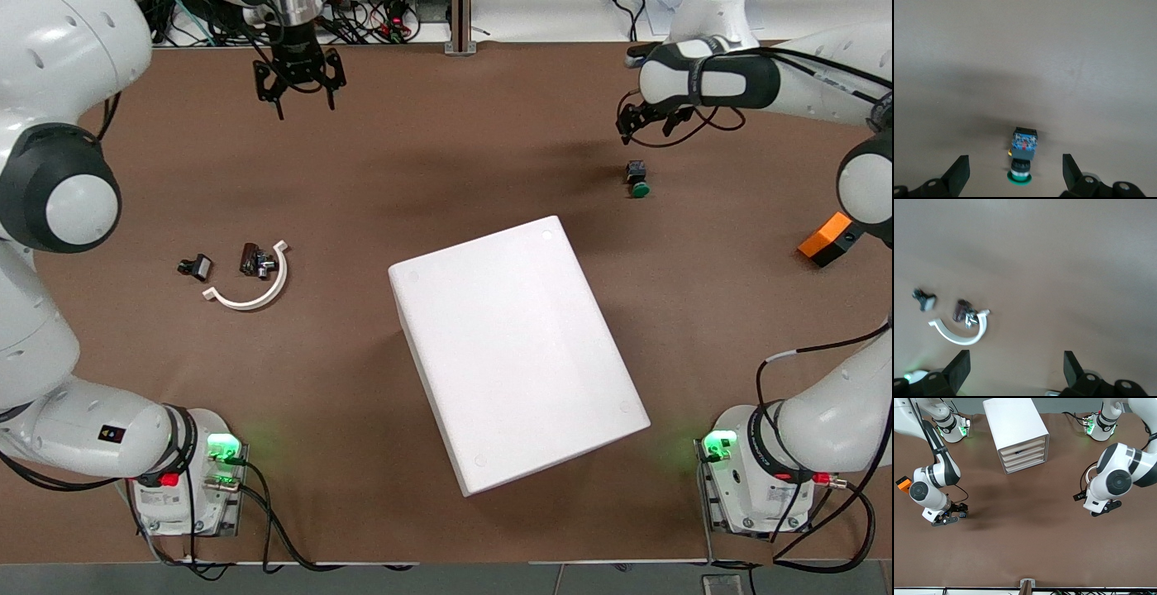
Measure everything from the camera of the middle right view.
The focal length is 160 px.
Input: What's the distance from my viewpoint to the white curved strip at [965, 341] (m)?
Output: 0.483 meters
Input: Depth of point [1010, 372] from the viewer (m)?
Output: 0.518 meters
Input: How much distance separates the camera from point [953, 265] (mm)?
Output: 411 millimeters
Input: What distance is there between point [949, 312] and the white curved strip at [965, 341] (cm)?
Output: 9.8 centimeters
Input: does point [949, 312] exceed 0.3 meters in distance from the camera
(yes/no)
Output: Yes
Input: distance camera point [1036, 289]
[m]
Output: 0.393 meters
